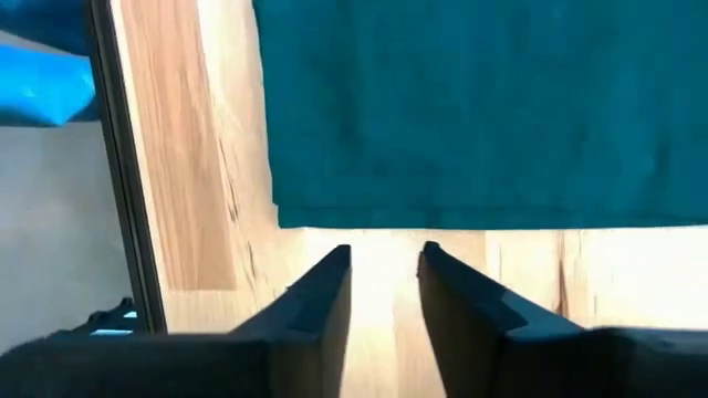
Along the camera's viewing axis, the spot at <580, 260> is 15.7 centimeters out.
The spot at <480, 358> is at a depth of 6.6 centimeters.
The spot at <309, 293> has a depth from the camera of 7.1 centimeters.
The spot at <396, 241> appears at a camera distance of 17.6 centimeters.
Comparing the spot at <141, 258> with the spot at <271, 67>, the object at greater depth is the spot at <141, 258>.
